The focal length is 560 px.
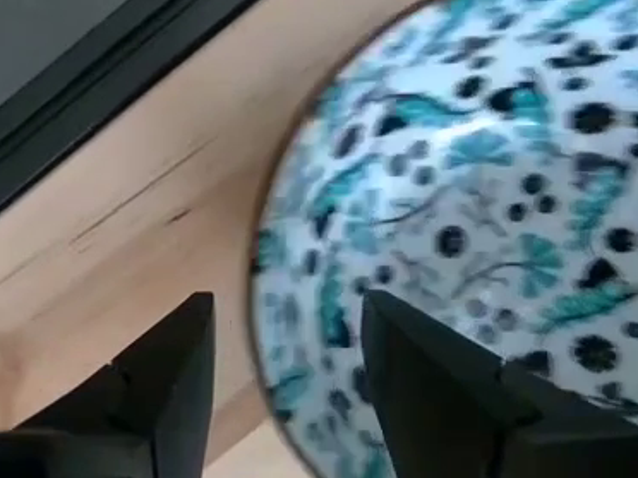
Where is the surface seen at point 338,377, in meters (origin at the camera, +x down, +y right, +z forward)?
(0.031, 0.004, 0.129)

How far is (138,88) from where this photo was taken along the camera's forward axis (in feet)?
0.492

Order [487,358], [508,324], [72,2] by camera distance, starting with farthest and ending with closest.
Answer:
1. [72,2]
2. [508,324]
3. [487,358]

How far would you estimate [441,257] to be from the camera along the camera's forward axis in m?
0.165

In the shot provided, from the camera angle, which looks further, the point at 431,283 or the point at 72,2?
the point at 72,2

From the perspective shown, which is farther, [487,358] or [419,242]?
[419,242]

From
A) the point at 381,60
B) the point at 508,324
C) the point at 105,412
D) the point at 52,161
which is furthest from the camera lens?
the point at 508,324

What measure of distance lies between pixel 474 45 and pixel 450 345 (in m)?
0.071

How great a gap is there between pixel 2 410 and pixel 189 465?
0.106 metres

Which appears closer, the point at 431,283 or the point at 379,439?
the point at 379,439

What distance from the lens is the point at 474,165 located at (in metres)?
0.160

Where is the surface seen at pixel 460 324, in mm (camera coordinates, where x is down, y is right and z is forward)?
(24, 40, 168)

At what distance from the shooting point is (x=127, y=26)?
146 mm

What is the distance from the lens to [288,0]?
0.511ft

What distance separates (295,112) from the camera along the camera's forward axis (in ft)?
0.525

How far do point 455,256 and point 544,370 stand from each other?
0.128 feet

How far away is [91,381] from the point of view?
67 millimetres

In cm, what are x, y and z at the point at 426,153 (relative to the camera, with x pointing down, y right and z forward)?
(-2.3, 2.8, 15.4)

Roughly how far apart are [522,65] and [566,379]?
0.278 feet

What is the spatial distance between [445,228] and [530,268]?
0.027 m

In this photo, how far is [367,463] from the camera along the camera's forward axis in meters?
0.122

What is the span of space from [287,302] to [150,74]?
7.9 cm

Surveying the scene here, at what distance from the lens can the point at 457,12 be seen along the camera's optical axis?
0.111 meters
